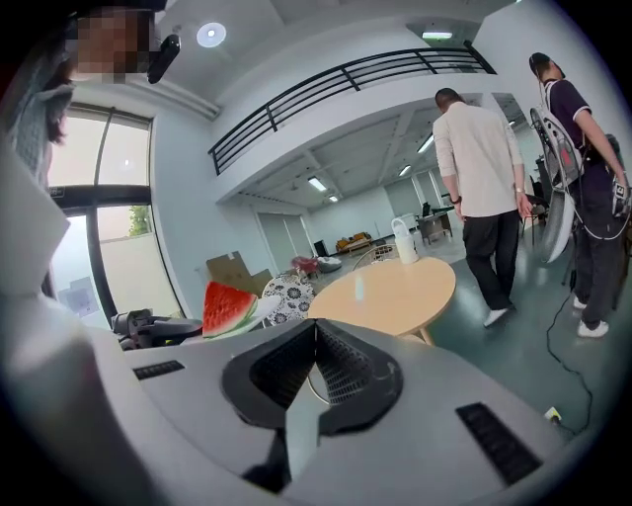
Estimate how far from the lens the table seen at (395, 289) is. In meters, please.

0.47 metres

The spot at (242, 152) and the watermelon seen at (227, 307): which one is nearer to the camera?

The watermelon seen at (227, 307)

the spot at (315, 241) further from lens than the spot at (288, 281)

Yes

